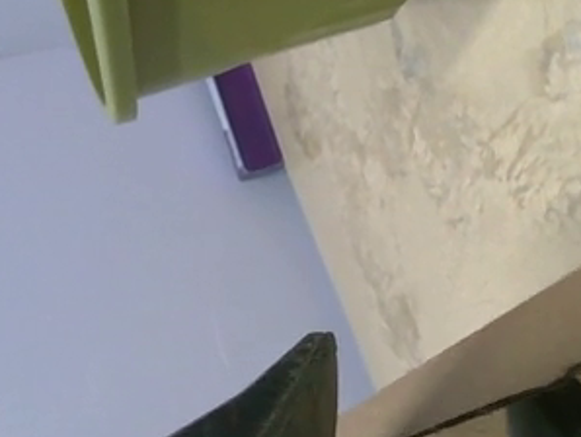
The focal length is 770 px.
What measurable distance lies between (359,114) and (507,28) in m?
0.216

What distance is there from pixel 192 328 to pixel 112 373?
0.270 ft

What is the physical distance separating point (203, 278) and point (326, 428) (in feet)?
2.168

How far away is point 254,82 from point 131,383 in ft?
1.024

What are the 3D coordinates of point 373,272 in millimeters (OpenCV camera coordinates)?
(68, 44, 623)

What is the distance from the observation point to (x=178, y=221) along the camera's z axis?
31.32 inches

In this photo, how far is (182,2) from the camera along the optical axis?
0.961 ft

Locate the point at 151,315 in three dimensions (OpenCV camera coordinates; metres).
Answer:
(-0.130, 0.093, 0.764)

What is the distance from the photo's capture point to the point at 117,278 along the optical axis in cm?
77.1

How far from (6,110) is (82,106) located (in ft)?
0.227

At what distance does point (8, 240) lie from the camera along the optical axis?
770mm

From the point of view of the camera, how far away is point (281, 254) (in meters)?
0.798

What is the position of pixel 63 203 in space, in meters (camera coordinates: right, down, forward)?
(-0.214, -0.013, 0.787)

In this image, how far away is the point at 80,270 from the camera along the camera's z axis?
769mm

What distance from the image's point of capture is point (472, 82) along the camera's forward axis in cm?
37.9

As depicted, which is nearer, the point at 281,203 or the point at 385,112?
the point at 385,112

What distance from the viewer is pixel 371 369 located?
713mm

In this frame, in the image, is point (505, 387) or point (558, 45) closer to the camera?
point (505, 387)

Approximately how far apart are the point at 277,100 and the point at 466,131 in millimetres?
359

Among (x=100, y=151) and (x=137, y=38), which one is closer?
(x=137, y=38)

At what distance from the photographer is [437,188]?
1.495ft

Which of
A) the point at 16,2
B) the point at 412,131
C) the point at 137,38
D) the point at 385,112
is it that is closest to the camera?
the point at 137,38

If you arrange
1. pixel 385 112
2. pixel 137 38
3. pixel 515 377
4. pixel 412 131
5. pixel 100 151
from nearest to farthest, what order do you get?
pixel 515 377, pixel 137 38, pixel 412 131, pixel 385 112, pixel 100 151
